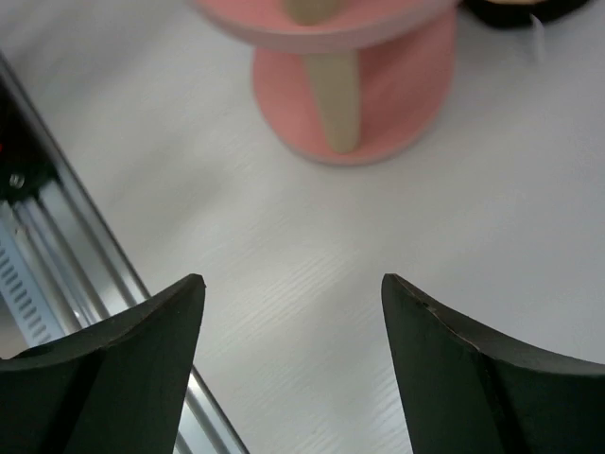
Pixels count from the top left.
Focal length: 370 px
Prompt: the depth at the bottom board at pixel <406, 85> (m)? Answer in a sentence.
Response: The camera is separated from the bottom board at pixel <406, 85> by 0.319 metres.

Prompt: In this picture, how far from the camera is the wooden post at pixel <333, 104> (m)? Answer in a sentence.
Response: The depth at the wooden post at pixel <333, 104> is 0.241 metres.

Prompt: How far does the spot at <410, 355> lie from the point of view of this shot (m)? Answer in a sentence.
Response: The spot at <410, 355> is at a depth of 0.112 metres.

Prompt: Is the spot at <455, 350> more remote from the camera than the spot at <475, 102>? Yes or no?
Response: No

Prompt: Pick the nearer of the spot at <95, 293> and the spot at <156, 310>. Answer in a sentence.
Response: Comparing the spot at <95, 293> and the spot at <156, 310>, the smaller distance from the camera belongs to the spot at <156, 310>.

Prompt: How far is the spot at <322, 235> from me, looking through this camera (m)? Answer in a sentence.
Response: The spot at <322, 235> lies at roughly 0.337 metres from the camera.

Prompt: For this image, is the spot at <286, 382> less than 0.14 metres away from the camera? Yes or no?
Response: No

